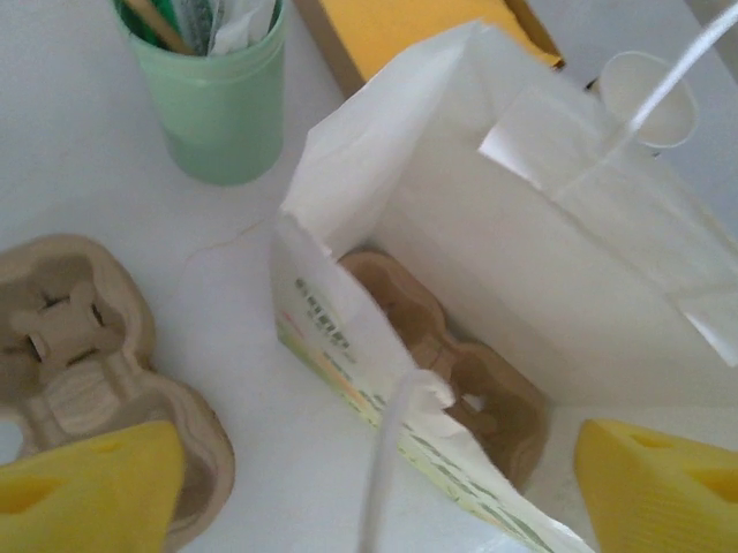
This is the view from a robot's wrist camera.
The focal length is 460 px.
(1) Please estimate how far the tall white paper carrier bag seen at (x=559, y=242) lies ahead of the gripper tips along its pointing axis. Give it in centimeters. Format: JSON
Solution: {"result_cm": 14.2}
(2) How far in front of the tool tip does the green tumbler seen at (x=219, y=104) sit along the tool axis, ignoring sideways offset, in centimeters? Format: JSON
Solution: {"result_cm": 25.0}
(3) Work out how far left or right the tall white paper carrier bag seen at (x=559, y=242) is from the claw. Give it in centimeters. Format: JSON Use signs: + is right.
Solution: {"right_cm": 9.2}
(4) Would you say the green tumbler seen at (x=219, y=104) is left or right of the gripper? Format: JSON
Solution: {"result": "left"}
